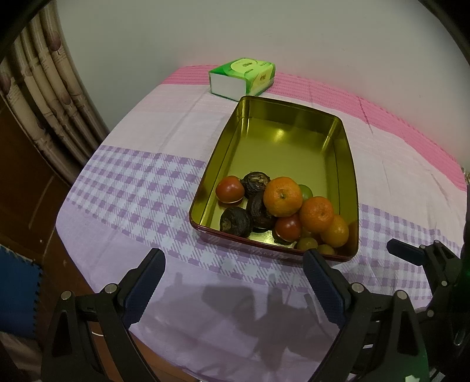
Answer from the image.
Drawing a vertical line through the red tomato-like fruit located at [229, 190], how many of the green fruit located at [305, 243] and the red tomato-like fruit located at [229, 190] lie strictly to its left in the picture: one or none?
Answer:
none
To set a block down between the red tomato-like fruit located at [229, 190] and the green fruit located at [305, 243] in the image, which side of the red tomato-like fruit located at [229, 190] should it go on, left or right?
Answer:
right
